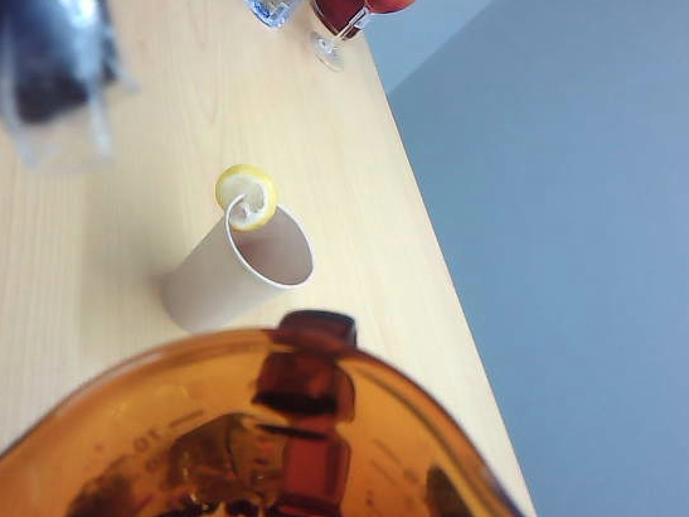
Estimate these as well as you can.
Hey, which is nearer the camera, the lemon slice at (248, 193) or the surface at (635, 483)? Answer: The lemon slice at (248, 193), by the look of it.
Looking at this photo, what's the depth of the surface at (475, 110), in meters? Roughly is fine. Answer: The depth is 2.2 m.
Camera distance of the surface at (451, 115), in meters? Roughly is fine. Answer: That's 2.3 m.
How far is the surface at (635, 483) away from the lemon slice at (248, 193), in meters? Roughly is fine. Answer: Estimated: 1.5 m.
